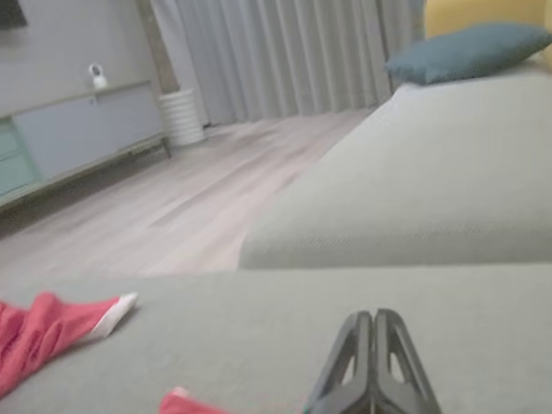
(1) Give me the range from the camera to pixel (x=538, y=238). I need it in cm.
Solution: 47.0 centimeters
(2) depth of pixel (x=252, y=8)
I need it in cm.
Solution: 391.8 centimeters
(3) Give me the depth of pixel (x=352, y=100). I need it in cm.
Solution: 381.6 centimeters
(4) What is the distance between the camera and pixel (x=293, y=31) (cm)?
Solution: 384.1 centimeters
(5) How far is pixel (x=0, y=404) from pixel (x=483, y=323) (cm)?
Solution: 32.6 centimeters
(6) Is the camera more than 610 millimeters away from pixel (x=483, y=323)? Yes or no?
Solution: no
